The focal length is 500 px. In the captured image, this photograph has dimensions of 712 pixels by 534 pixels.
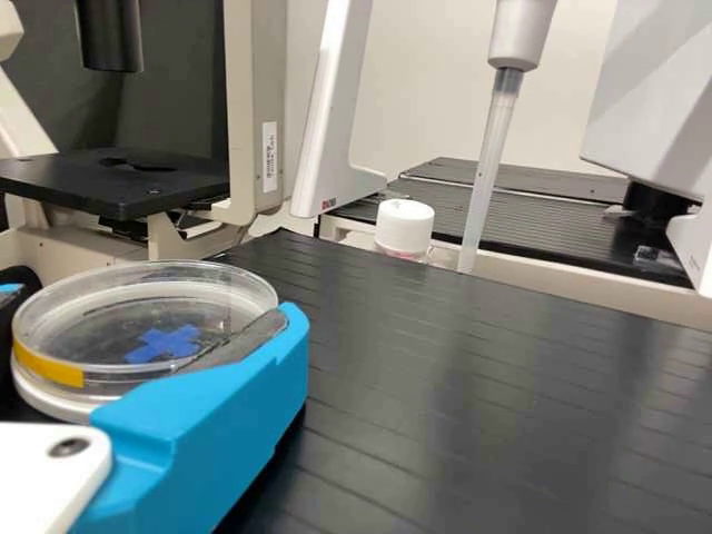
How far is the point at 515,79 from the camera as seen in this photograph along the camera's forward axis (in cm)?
32.2

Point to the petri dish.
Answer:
(121, 284)

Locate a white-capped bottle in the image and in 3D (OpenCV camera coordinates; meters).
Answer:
(403, 225), at (0.033, -0.028, 0.345)

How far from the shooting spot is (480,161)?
33.6 centimetres

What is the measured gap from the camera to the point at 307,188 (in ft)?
1.317

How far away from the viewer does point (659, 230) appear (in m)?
0.467

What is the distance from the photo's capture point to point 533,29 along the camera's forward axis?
0.306m

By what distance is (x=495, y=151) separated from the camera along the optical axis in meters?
0.331

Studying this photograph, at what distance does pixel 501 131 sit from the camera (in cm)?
32.9
